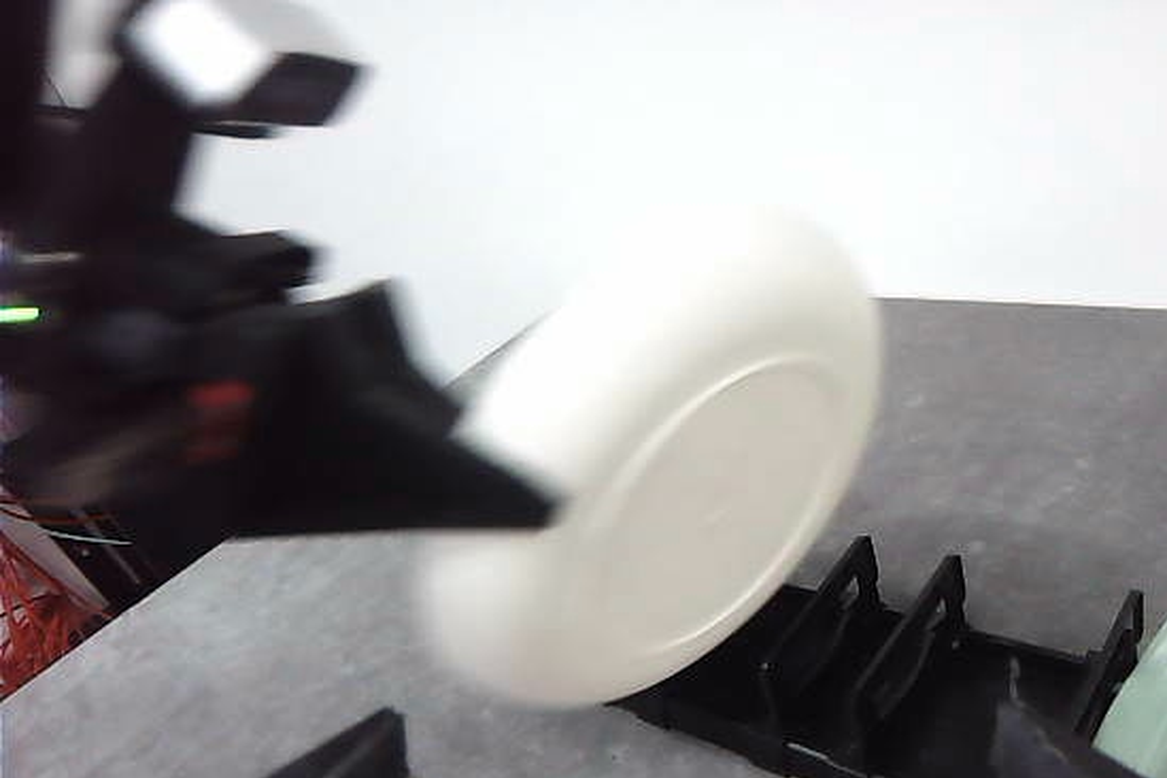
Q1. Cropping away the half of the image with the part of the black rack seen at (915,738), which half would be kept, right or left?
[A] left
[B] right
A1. [A]

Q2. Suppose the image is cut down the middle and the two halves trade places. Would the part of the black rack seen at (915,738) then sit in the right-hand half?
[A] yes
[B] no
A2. [B]

